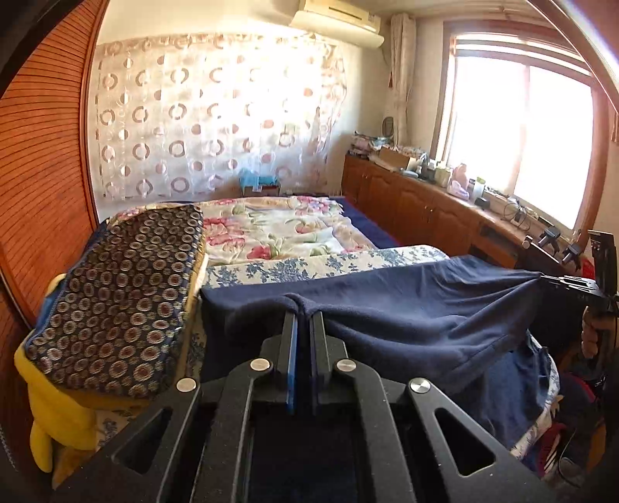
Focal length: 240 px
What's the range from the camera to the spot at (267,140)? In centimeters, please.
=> approx. 176.5 centimeters
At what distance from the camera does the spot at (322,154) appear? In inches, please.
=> approx. 77.7 inches
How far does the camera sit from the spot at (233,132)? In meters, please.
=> approx. 1.638 meters
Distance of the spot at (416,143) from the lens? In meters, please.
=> approx. 1.695 meters
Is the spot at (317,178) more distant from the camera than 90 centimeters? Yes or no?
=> yes
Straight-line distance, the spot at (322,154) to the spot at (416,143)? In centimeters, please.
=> approx. 83.9 centimeters
